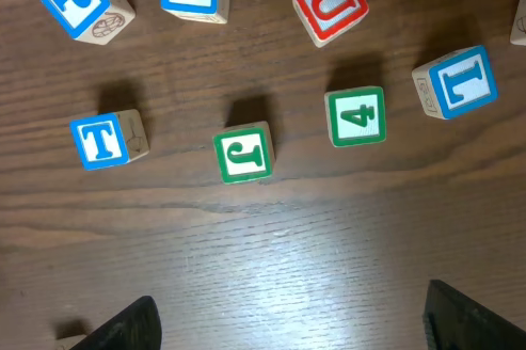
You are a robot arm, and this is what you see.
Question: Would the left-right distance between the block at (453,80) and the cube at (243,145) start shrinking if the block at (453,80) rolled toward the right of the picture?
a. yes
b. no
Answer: b. no

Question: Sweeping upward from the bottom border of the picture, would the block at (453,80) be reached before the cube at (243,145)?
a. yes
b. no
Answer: b. no

